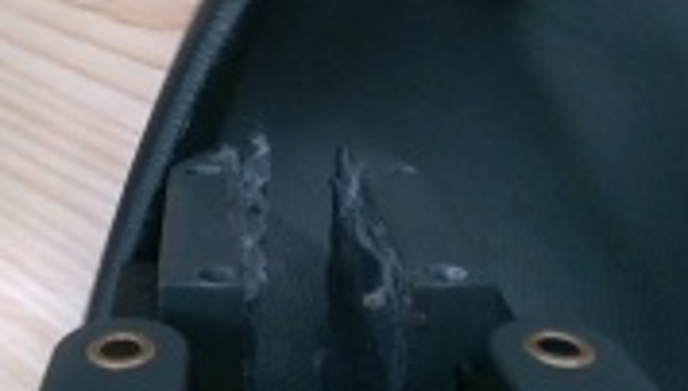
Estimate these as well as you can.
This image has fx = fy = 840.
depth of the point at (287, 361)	11.3 centimetres
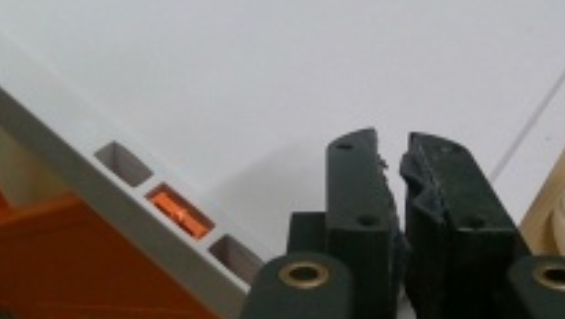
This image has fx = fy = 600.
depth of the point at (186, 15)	13.5 centimetres
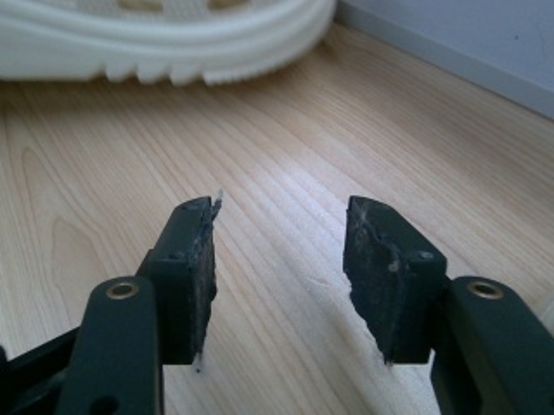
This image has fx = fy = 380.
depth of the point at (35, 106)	22.0 centimetres
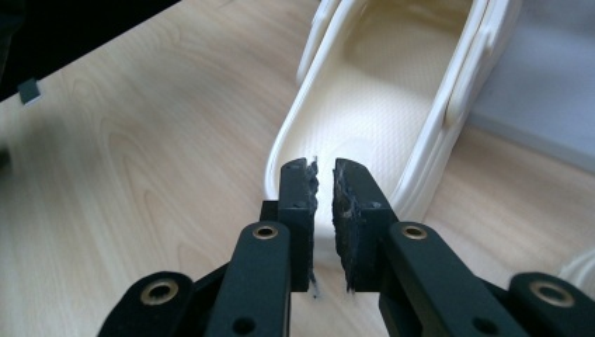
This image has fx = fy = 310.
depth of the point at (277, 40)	31.2 centimetres
